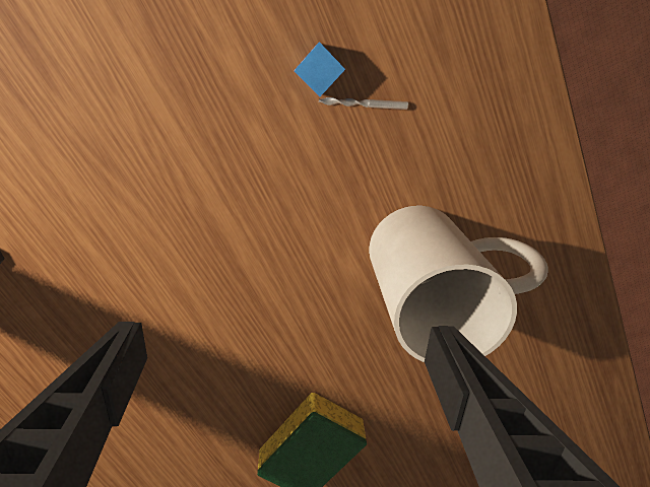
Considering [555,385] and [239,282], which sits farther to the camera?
[555,385]

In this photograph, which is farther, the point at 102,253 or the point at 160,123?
the point at 102,253

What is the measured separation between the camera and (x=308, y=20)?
11.64 inches

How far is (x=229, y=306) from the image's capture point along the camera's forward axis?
0.384 metres

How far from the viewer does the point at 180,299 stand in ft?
1.242

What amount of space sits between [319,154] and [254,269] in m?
0.113

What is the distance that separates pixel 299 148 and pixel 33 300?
0.912 ft

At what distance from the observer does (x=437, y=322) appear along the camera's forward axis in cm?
32.8

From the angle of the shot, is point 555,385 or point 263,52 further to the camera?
point 555,385

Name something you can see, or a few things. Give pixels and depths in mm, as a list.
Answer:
- mug [447, 294]: 351 mm
- block [319, 69]: 286 mm
- sponge [312, 444]: 413 mm

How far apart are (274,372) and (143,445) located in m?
0.175

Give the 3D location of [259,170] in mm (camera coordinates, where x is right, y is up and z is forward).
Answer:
(-52, 57, 336)

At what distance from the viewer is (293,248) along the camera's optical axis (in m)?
0.364

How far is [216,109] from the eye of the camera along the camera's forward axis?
1.033 feet

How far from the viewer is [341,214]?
0.354m

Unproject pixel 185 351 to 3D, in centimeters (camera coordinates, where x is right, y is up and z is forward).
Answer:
(-13.4, -10.3, 40.2)

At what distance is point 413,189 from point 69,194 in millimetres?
277

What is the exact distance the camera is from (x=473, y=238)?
14.55 inches
